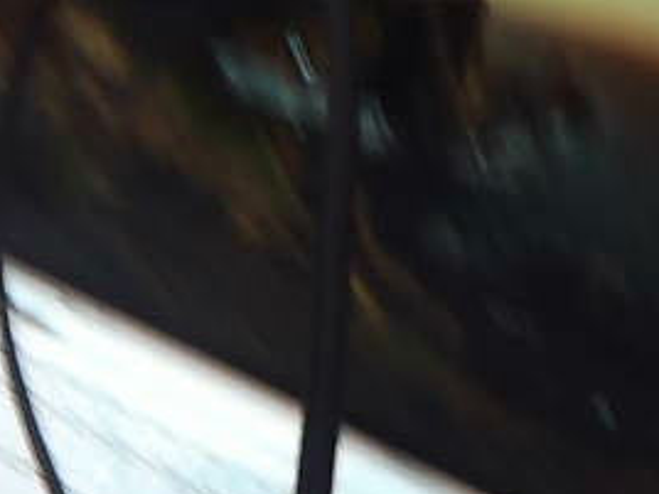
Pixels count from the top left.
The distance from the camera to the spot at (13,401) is 36.2 centimetres.
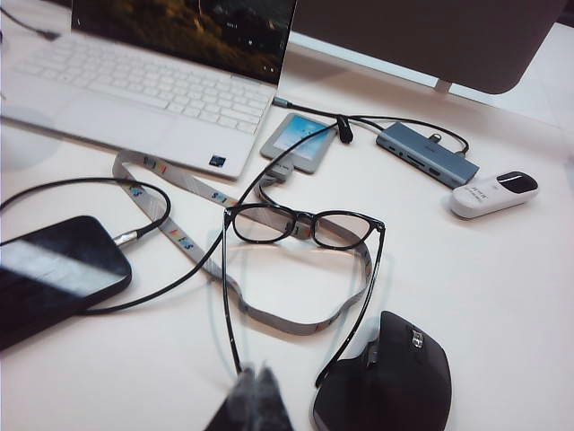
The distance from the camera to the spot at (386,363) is 25.5 centimetres.
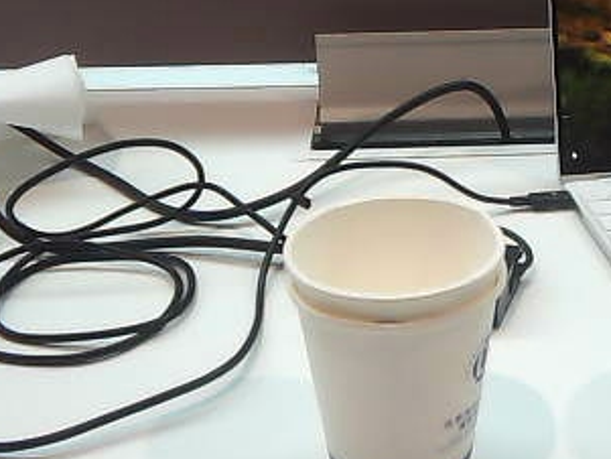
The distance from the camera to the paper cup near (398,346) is 28.2 centimetres.
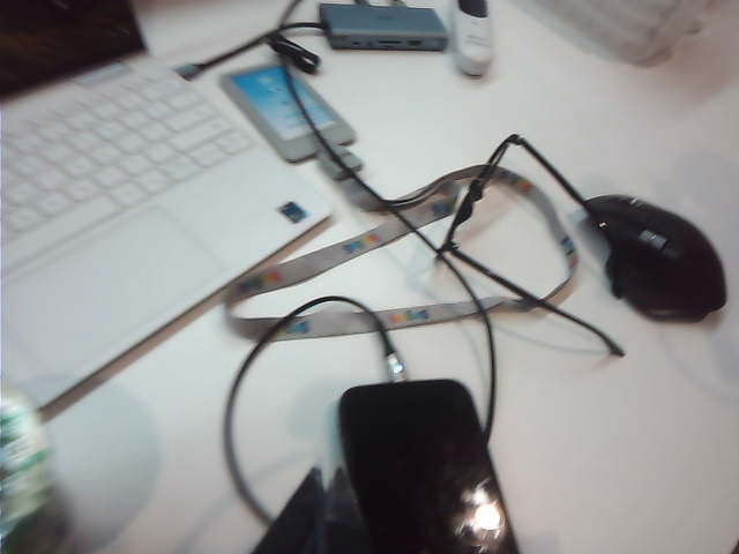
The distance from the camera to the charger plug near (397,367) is 31.2 centimetres.
